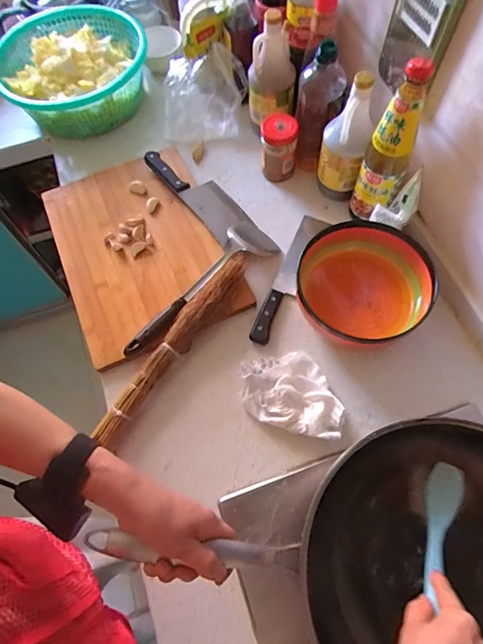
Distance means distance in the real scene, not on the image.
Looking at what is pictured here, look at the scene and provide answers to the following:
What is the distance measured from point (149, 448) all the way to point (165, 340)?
16.0 centimetres

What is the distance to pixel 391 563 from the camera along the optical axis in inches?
18.24

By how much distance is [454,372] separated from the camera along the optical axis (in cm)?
60.4

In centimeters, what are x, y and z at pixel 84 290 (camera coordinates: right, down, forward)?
(-27.0, -5.4, 68.8)

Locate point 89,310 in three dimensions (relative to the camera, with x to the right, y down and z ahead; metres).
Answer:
(-0.256, -0.019, 0.677)

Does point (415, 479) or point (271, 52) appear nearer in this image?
point (415, 479)

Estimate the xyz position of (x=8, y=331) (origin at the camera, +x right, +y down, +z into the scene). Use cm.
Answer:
(-89.6, 3.5, 154.3)

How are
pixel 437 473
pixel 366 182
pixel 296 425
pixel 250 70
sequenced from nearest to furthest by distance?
pixel 437 473, pixel 296 425, pixel 366 182, pixel 250 70

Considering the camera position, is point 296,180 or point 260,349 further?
point 296,180

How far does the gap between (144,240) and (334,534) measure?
0.546 m

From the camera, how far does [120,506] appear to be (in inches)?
14.38

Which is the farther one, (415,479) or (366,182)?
(366,182)

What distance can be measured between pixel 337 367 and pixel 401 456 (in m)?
0.179

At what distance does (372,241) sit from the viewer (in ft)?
2.167

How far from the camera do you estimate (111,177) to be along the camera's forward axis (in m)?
0.790

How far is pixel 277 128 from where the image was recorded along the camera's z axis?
27.77 inches

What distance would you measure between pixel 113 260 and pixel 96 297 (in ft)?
0.249

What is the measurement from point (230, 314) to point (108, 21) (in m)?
0.733

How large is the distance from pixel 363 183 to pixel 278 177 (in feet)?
0.615

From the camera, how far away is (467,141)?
0.532 metres

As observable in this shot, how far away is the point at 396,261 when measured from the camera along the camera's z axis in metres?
0.665

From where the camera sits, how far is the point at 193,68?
0.793 m

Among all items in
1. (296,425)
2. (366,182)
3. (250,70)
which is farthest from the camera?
(250,70)
